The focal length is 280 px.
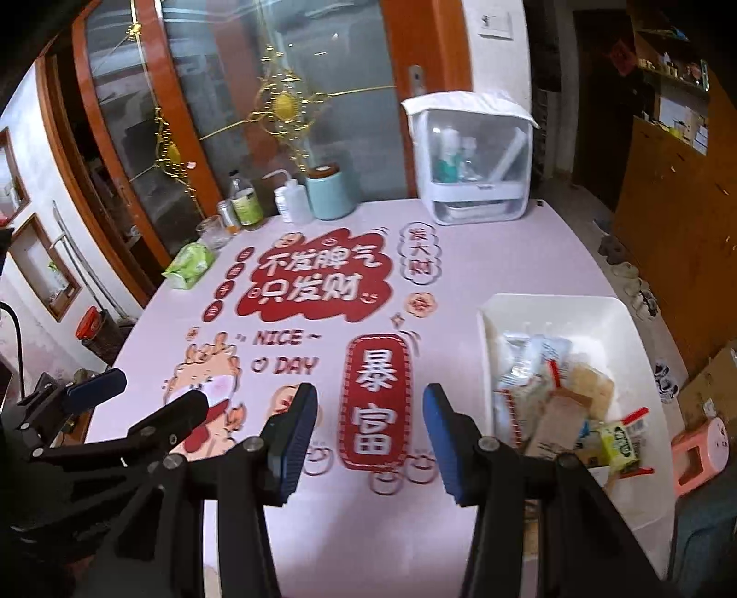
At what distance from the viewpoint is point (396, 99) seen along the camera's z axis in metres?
0.56

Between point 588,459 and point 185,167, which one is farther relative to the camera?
point 185,167

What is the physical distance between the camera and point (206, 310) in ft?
1.83

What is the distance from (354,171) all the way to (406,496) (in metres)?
0.78

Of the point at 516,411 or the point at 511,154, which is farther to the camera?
the point at 511,154

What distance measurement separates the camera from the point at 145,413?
0.40 metres

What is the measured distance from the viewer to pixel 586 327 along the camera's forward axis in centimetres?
34.5

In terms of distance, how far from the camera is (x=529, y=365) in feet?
0.89

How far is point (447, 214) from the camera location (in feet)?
1.96

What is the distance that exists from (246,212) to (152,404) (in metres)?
0.57

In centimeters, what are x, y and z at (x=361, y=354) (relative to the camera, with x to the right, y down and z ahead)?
(-1.3, 5.8, 42.2)

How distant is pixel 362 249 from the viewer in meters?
0.60

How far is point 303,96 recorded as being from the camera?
56.1 cm

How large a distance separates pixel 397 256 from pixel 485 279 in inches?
7.25

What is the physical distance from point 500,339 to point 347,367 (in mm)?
231

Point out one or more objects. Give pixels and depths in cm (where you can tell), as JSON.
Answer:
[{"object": "white bin", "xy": [552, 305], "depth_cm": 33.2}, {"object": "snacks", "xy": [555, 405], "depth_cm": 23.2}, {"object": "green-labelled pack", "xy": [619, 444]}]

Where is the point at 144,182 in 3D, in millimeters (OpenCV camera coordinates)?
(-882, -522, 746)

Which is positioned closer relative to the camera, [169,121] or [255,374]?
[255,374]
